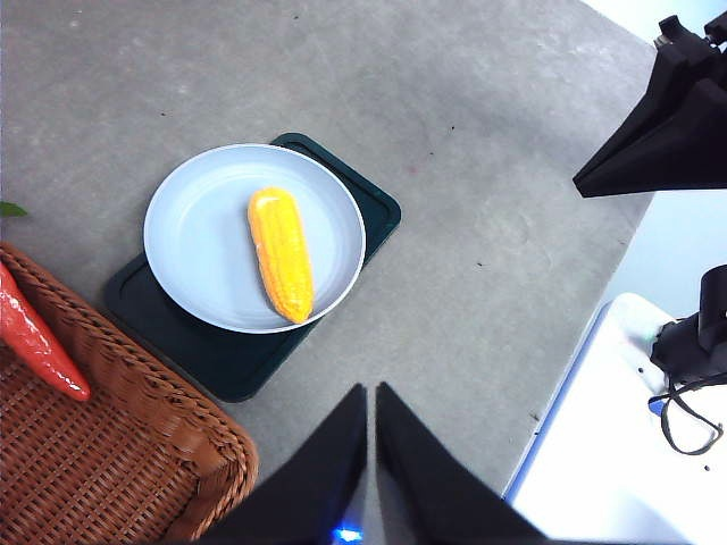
[request] Find the depth of pixel (24, 414). In metres, please. No need to be exact. Digits only.
[reply] 0.39
[request] Find the depth of the cob at (281, 253). In metres, please. No need to be exact. Digits only.
[reply] 0.47
[request] Find the depth of the plate at (199, 243). In metres, please. No need to be exact. Digits only.
[reply] 0.50
